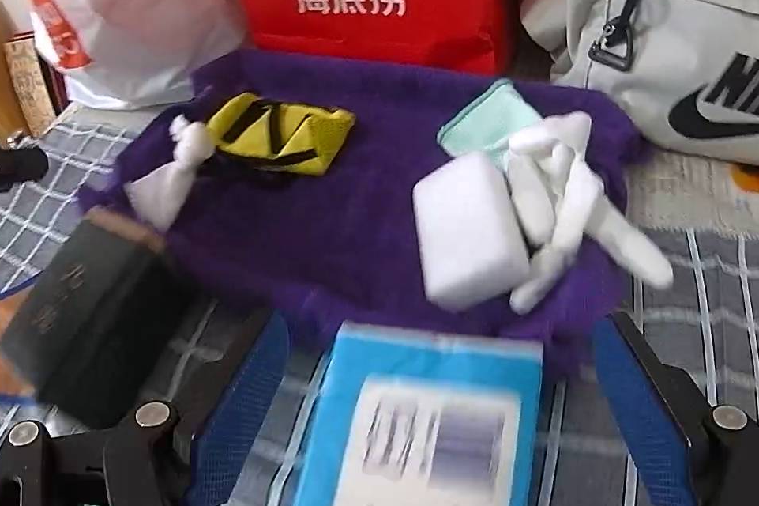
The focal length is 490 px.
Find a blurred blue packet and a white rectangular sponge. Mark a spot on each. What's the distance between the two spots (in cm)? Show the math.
Blurred blue packet: at (407, 504), depth ≈ 15.0 cm
White rectangular sponge: at (471, 232), depth ≈ 25.4 cm
Offset across the image ≈ 9.6 cm
Depth offset = 25.4 - 15.0 = 10.4 cm
Straight-line distance = √(offset across the image² + depth offset²) = √(9.6² + 10.4²) = 14.2 cm
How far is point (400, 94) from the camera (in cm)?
37.8
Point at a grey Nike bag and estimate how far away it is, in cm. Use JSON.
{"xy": [747, 46], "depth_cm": 27.1}
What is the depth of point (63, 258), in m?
0.229
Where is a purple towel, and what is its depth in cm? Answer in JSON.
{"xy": [305, 220], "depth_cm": 31.4}
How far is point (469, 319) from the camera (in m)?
0.258
